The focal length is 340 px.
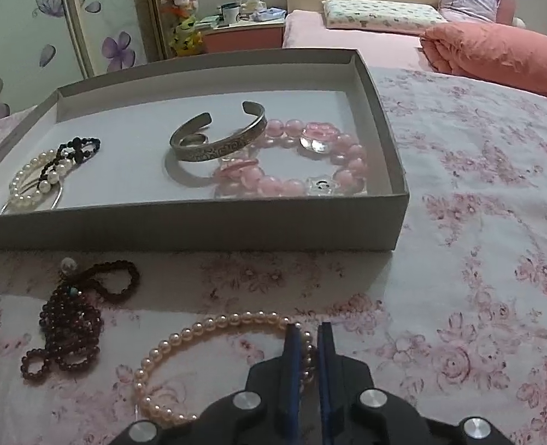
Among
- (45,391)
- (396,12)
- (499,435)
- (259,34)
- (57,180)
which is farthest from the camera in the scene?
(259,34)

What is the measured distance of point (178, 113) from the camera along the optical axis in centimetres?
26.9

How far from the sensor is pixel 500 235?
0.15m

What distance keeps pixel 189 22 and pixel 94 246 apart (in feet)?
6.76

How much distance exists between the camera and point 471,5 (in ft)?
4.74

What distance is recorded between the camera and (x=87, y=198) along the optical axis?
203 millimetres

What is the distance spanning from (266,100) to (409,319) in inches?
8.30

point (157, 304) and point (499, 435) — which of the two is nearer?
point (499, 435)

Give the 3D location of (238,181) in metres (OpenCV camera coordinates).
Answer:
(-0.020, -0.024, 0.193)

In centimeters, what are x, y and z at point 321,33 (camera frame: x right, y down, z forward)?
(20.3, -91.1, 141.7)

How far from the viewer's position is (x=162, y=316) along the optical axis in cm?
13.8

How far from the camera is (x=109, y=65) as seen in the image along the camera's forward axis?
1.48 meters

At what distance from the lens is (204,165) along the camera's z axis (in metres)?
0.21

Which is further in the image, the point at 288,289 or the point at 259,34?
the point at 259,34

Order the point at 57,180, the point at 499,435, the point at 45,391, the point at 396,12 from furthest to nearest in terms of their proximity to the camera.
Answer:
the point at 396,12 → the point at 57,180 → the point at 45,391 → the point at 499,435

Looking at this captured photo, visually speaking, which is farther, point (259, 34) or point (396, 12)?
point (259, 34)

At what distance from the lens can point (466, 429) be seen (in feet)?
0.19

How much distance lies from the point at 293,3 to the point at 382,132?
2023mm

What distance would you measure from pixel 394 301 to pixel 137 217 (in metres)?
0.12

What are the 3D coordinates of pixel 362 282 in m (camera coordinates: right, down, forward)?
(0.039, 0.026, 0.142)

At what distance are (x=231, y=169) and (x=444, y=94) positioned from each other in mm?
226

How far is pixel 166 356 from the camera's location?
0.410 feet

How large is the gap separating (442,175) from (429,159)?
1.8 cm
